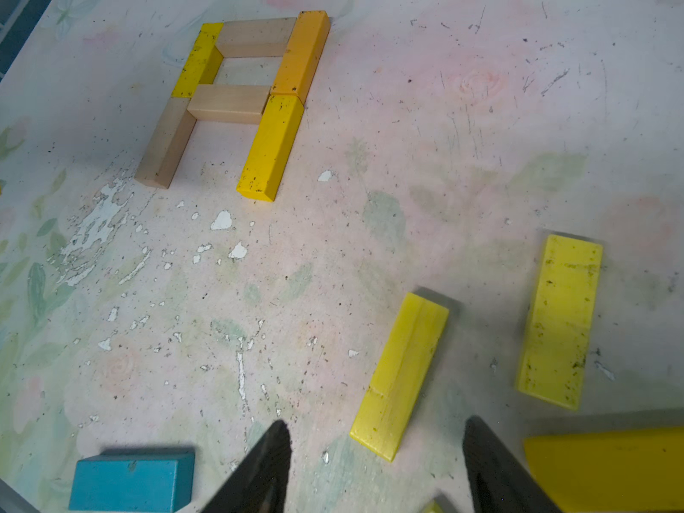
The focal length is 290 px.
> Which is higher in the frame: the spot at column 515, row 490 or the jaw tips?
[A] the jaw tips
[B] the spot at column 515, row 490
[A]
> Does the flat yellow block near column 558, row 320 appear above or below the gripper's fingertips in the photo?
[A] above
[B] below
[A]
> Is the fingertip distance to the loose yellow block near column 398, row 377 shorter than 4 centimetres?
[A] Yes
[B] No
[B]
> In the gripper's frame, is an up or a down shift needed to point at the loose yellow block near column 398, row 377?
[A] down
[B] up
[A]
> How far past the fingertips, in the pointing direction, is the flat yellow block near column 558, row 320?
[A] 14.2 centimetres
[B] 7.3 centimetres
[B]
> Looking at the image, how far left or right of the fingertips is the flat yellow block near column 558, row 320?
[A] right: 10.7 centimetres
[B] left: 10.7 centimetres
[A]
